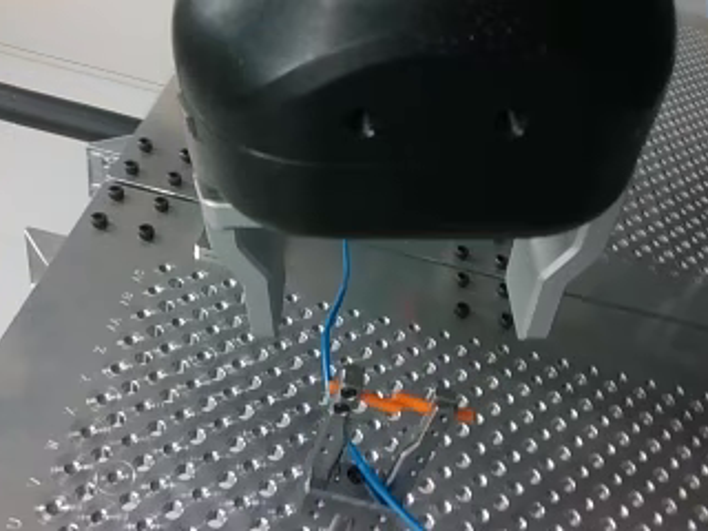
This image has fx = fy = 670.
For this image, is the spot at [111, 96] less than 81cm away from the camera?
No.
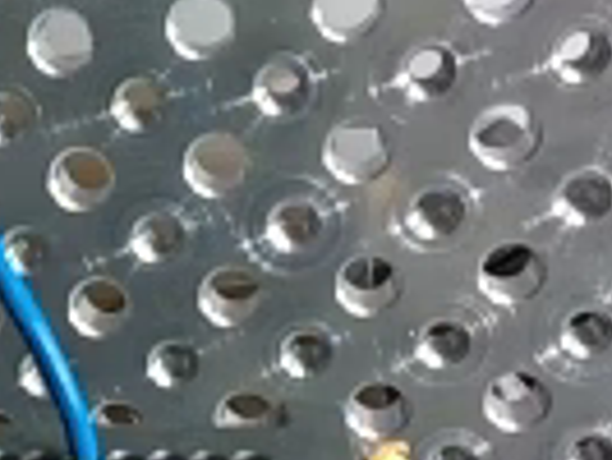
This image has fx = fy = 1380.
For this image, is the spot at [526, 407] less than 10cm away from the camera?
No.
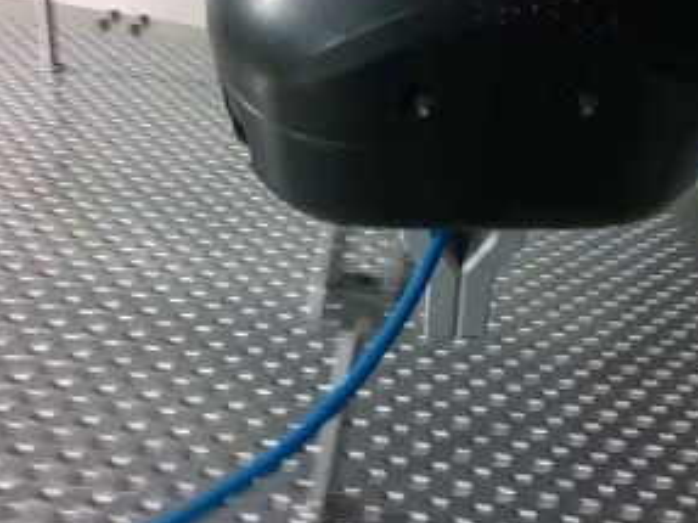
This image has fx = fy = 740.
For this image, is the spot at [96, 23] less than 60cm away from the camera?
No.
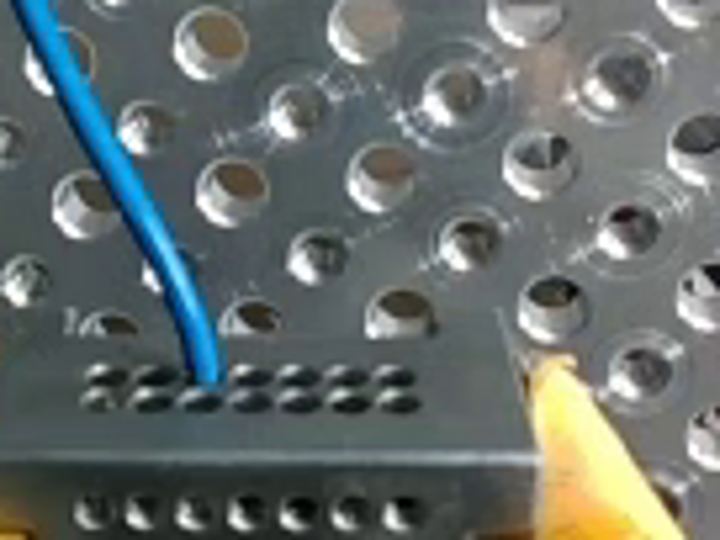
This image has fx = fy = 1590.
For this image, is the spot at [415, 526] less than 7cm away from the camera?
No.
